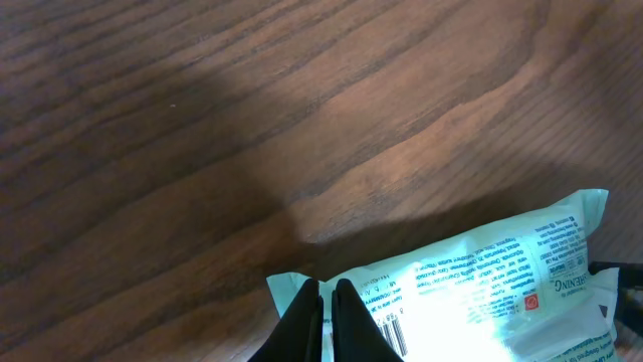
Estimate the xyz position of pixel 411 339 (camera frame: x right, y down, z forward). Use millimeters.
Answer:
(27, 48, 100)

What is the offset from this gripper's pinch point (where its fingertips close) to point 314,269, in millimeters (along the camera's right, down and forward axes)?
(-2, -3, 20)

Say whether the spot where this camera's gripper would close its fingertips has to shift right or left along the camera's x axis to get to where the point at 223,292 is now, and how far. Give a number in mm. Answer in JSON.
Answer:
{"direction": "left", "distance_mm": 32}

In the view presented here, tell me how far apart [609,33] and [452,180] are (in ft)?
0.384

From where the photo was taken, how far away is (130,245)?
0.102 m

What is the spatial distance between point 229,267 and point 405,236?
65 millimetres

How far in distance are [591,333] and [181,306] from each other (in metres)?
0.140

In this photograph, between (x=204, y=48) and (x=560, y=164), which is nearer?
(x=204, y=48)

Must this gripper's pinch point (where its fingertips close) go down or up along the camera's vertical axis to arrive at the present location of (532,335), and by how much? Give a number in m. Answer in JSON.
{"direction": "down", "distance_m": 0.018}

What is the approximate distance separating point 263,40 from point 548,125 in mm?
128

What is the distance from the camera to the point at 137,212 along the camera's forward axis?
103 mm

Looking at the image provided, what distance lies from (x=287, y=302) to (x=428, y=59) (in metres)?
0.108

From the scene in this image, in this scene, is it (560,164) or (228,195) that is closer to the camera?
(228,195)

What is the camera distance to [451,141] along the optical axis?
0.132 meters

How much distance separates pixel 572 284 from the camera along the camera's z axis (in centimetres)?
11.3

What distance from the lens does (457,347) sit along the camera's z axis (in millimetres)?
104

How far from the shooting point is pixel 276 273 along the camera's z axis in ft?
0.367

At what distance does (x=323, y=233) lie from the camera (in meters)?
0.117

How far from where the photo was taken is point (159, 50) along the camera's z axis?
10.9cm

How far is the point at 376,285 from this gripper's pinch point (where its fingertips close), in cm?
1.7

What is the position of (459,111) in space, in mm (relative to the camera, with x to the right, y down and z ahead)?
(56, -29, 134)

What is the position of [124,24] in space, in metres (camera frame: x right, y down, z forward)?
(-0.066, -0.052, 0.107)

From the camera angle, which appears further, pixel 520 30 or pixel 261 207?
pixel 520 30

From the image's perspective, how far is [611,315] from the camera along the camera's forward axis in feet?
0.386

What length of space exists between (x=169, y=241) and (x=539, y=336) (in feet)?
0.418
